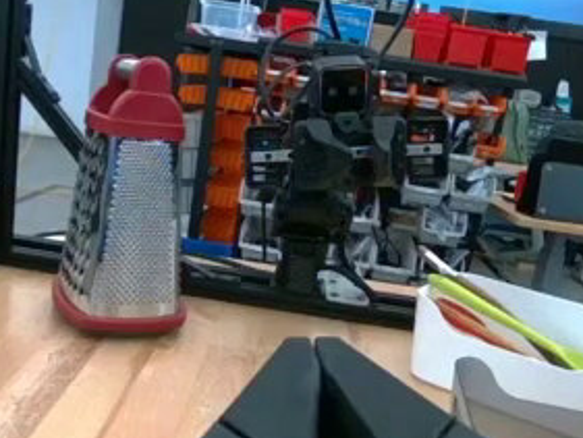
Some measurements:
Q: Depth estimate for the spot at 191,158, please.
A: 2843 mm
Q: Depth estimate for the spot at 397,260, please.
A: 2468 mm
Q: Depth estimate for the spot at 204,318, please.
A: 708 mm
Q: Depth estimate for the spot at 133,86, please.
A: 579 mm
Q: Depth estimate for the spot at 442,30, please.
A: 2239 mm
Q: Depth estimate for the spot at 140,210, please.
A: 606 mm
